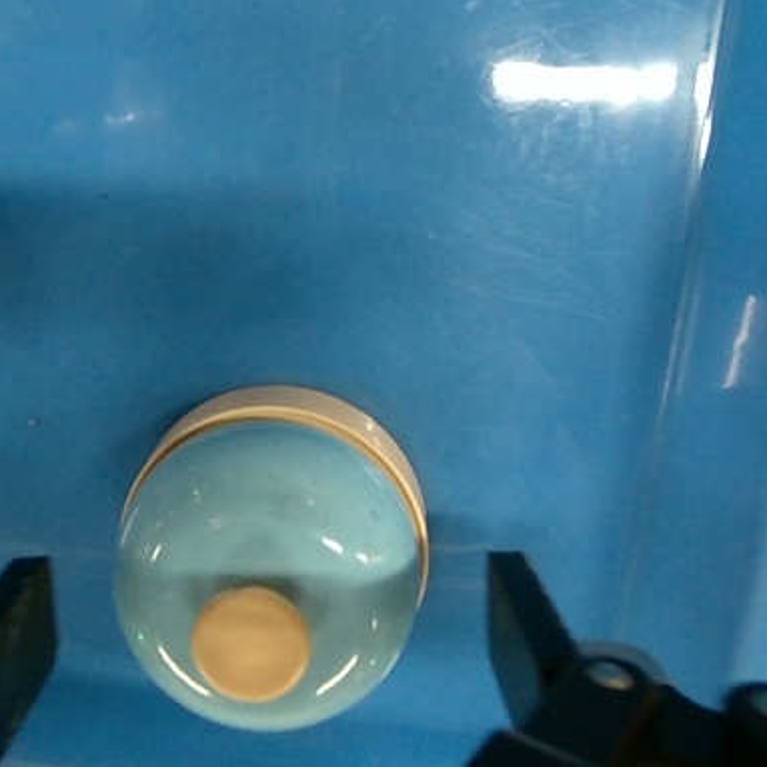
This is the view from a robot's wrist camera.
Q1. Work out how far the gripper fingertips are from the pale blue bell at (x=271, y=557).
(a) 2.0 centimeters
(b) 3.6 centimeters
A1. (b) 3.6 centimeters

